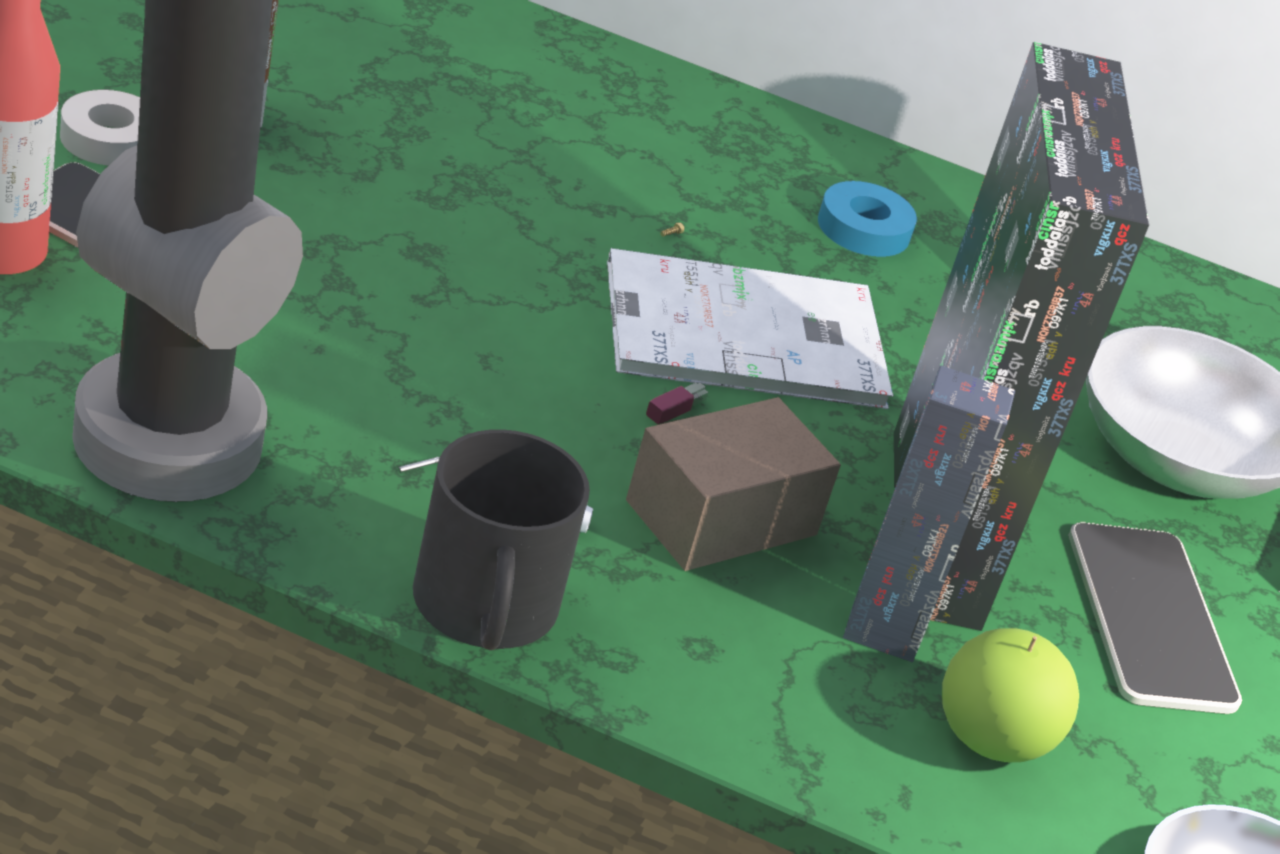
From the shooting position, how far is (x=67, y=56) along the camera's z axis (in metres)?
1.726

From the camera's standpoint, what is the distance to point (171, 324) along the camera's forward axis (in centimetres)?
131.7

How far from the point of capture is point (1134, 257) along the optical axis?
1.266m

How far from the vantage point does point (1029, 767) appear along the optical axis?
53.17 inches

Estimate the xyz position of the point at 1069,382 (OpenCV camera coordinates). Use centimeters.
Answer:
(24.1, -2.5, 131.9)

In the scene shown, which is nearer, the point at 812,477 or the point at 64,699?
the point at 812,477

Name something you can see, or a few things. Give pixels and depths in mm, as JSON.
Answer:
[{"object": "box", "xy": [929, 512], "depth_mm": 1335}]

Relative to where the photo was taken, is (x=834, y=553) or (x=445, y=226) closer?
(x=834, y=553)

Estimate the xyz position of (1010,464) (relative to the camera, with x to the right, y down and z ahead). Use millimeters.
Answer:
(214, 22, 1357)

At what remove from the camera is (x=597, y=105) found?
183.3 centimetres

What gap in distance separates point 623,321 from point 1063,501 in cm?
31.8

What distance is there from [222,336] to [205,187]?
93 mm

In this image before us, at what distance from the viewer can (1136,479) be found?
1.595 meters

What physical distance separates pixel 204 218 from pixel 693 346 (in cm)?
41.8

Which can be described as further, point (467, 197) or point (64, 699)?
point (64, 699)

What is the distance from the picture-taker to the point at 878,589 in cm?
137.5

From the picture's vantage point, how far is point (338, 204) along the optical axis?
5.413 feet

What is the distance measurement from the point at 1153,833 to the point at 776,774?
0.209 m
